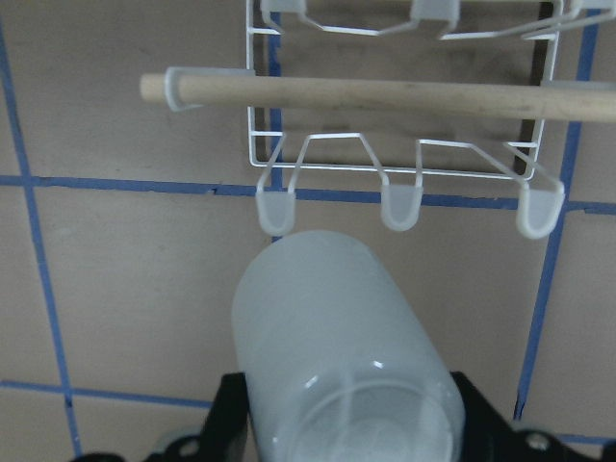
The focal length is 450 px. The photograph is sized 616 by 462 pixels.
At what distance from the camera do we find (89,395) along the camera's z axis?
494 mm

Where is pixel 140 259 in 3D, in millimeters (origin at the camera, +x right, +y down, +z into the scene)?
(-164, 27, 433)

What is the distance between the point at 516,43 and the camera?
33.7cm

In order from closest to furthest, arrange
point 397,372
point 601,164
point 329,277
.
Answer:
point 397,372
point 329,277
point 601,164

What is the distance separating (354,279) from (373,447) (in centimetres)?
4.9

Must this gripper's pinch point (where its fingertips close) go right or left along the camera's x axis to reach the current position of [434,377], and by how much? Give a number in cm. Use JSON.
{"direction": "right", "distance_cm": 2.1}

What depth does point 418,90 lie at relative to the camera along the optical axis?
19.2cm

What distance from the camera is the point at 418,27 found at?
1.120 ft

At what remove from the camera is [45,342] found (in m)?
0.478

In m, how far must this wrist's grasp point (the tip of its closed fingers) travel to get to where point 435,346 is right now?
0.290

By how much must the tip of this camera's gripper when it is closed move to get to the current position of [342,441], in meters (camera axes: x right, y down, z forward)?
(-0.003, -0.003, -0.043)

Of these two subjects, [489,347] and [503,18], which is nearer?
[503,18]

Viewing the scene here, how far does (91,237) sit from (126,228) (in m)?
0.038

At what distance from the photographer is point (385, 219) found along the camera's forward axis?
0.228 m

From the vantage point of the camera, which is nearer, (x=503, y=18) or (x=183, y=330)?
(x=503, y=18)

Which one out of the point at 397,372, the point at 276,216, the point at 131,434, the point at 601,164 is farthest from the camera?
the point at 131,434

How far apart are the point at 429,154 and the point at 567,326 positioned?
0.663 feet

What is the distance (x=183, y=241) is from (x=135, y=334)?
0.121 meters

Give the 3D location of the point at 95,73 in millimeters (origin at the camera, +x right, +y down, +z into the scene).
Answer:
(-183, -135, 381)

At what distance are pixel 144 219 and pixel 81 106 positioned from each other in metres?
0.113

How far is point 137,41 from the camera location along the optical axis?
0.369 m

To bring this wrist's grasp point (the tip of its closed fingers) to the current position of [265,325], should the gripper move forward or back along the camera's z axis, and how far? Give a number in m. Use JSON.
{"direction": "back", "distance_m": 0.020}

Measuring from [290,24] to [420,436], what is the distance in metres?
0.320

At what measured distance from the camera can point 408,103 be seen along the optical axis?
19.4cm

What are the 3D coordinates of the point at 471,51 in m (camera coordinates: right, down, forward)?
(0.124, -0.138, 0.343)

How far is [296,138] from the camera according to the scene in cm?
37.8

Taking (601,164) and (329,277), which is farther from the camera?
(601,164)
